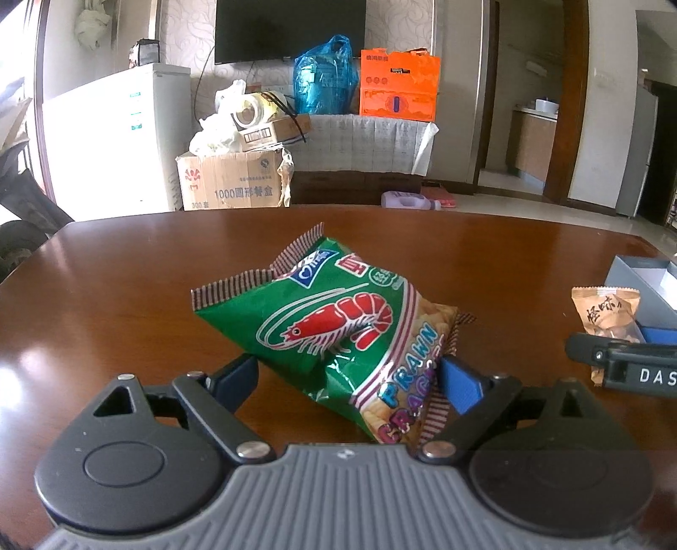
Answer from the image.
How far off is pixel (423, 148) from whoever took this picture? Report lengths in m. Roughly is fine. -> 1.5
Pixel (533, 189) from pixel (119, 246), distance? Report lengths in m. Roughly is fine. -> 3.2
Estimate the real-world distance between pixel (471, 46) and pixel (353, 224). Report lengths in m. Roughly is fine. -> 2.1
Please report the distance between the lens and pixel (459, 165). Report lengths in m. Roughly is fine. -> 2.0
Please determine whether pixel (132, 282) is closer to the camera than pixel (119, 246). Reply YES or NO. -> YES
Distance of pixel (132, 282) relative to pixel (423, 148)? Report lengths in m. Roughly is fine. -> 1.6
